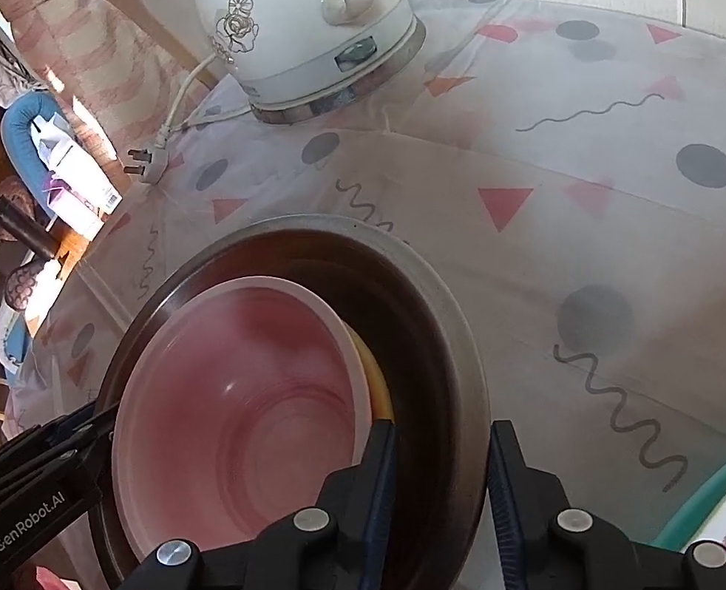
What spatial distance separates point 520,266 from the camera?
18.3 centimetres

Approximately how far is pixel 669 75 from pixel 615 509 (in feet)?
0.791

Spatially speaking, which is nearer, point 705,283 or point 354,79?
point 705,283

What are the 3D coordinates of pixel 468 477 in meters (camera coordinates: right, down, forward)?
(0.025, 0.045, 0.102)

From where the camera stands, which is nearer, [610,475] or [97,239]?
[610,475]

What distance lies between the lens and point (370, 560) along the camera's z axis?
0.071m

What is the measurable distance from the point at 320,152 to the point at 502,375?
189 mm

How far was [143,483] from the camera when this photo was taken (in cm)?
15.3

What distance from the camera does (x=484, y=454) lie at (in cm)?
10.3

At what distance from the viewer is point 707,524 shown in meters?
0.075

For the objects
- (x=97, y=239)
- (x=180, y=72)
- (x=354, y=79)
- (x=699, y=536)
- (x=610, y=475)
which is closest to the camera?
(x=699, y=536)

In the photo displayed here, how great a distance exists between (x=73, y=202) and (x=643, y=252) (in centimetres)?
103.5

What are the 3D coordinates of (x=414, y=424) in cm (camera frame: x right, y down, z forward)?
(1.4, 3.7, 12.6)

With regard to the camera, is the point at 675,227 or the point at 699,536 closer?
the point at 699,536

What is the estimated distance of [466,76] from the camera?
26.5 centimetres

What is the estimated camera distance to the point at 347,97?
0.990ft

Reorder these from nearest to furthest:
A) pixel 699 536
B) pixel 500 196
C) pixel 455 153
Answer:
pixel 699 536, pixel 500 196, pixel 455 153

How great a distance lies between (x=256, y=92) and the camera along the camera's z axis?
1.029ft

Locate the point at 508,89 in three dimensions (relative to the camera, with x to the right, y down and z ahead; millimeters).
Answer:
(83, -125, 243)

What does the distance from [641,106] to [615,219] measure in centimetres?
8.5

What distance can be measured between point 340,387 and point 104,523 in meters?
0.114

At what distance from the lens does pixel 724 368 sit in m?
0.124

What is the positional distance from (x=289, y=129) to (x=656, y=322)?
272mm
